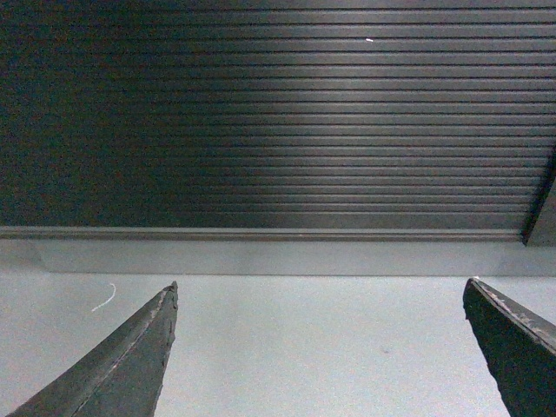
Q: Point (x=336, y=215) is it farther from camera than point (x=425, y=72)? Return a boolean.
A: True
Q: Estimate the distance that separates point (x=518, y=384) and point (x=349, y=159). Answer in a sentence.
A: The distance of point (x=518, y=384) from point (x=349, y=159) is about 0.674 m.
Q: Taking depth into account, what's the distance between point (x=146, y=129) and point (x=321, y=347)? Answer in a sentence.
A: The distance of point (x=146, y=129) from point (x=321, y=347) is about 0.596 m.
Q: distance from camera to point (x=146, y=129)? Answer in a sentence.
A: Judging by eye, point (x=146, y=129) is 0.712 m from the camera.
